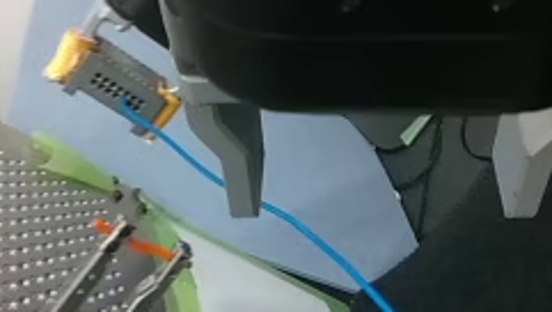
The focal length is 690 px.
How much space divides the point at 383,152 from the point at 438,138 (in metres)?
0.13

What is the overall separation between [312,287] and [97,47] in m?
0.60

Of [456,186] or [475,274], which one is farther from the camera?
[456,186]

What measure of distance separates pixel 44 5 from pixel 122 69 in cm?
71.0

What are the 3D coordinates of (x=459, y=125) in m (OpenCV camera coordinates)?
(0.323, -0.055, 1.209)

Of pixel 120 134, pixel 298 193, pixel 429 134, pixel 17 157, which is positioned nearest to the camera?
pixel 17 157

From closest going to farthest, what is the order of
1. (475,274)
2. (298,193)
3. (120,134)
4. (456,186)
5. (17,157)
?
(17,157) < (475,274) < (120,134) < (298,193) < (456,186)

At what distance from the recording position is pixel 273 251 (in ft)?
2.91

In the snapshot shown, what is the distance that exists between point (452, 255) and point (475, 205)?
73 mm

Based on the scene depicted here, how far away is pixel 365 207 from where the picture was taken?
1.12 m

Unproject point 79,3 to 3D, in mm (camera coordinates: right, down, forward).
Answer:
(-294, -229, 1079)

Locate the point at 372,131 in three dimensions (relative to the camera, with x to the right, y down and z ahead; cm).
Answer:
(18.5, -4.7, 133.2)

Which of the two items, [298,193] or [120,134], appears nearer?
[120,134]

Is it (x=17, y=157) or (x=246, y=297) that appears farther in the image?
(x=246, y=297)

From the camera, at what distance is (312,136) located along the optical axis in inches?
47.36

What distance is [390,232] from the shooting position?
1107 millimetres

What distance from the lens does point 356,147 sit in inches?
50.30

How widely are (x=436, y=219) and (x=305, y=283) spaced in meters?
0.34

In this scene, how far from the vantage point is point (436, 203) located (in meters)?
1.16

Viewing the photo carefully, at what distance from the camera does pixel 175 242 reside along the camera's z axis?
2.350 ft

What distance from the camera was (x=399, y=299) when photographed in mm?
860

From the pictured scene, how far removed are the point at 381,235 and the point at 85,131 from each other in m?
0.49

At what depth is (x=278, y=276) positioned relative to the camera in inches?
33.54
